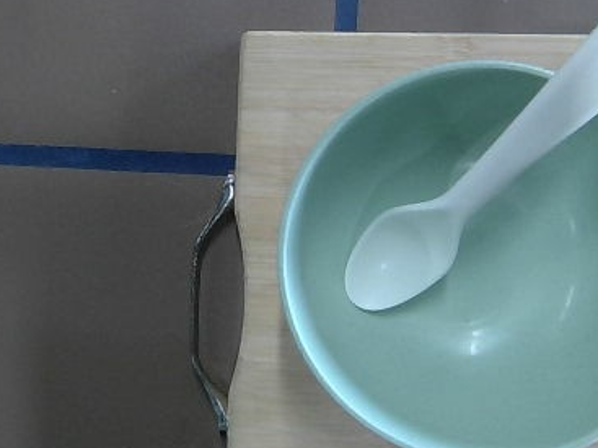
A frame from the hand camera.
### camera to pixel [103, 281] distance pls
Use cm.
35 cm

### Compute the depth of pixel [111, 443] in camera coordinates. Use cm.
35 cm

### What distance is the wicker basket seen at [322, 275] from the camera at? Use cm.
not in this picture

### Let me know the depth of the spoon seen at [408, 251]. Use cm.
30 cm

